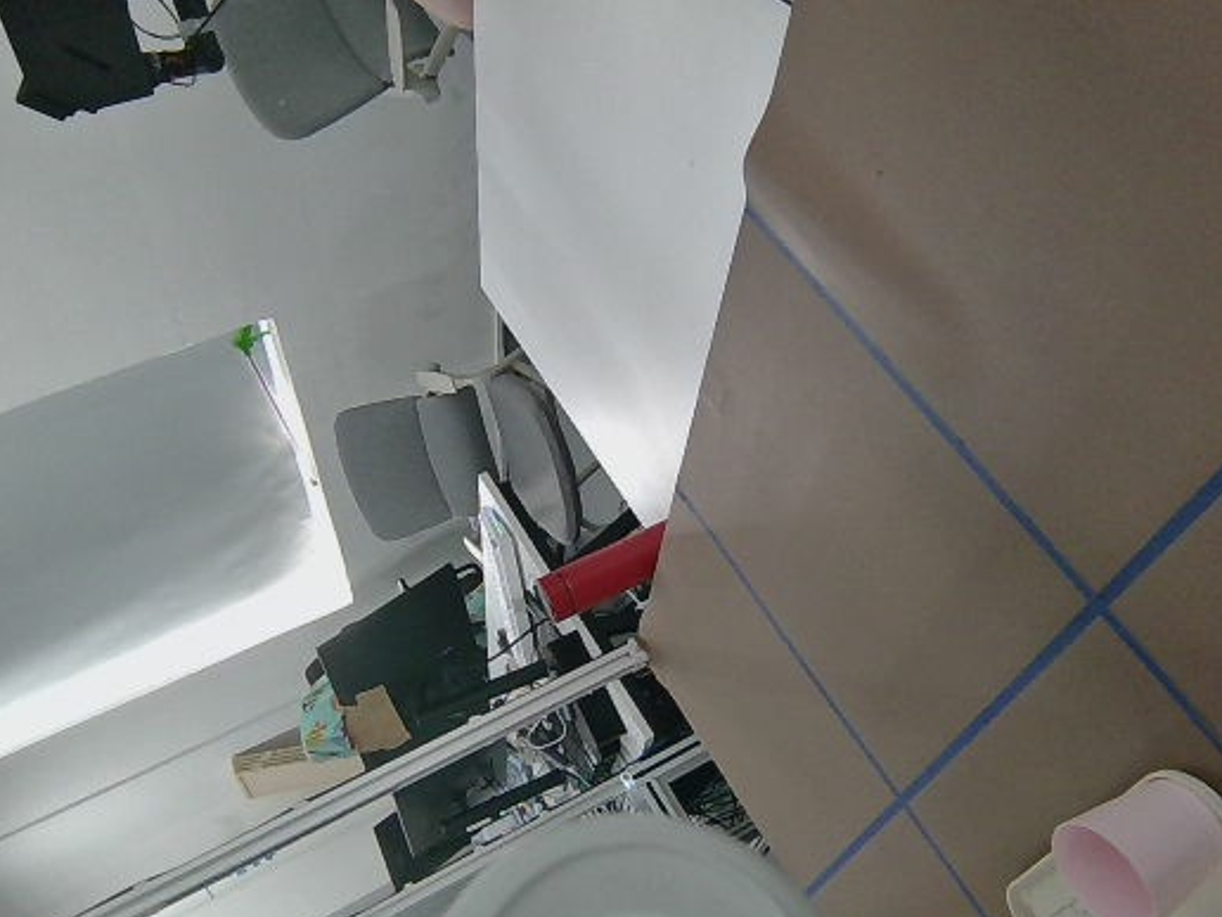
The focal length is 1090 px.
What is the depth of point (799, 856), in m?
1.323
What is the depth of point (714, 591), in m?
1.225
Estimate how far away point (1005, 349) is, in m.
0.676
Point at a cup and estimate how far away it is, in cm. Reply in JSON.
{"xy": [1133, 856], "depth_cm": 62.9}
